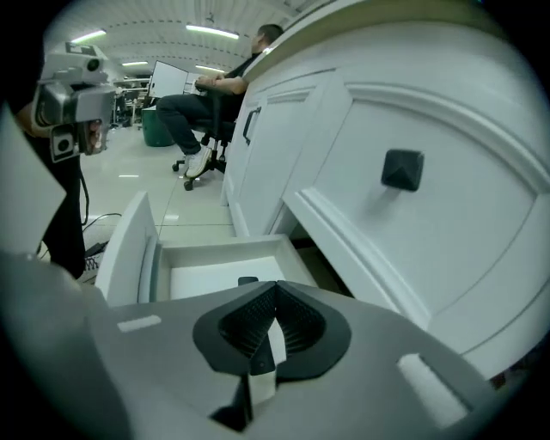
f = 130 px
(1) Has the point at 331,204 got more than 60 millimetres of space between it and the camera?
Options: No | Yes
Solution: Yes
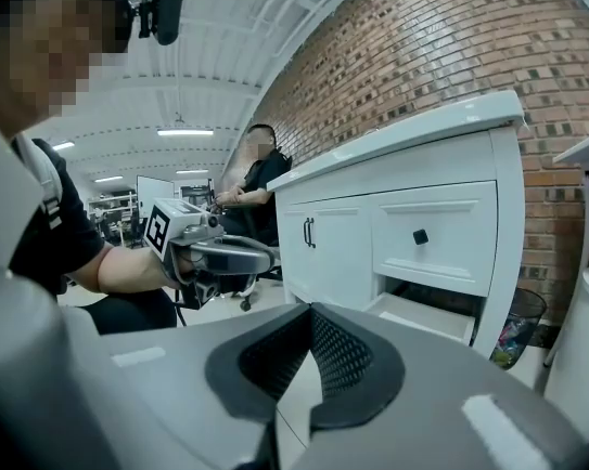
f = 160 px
(2) Has the point at 276,104 got more than 800 millimetres of space between it and the camera?
Options: No | Yes
Solution: Yes
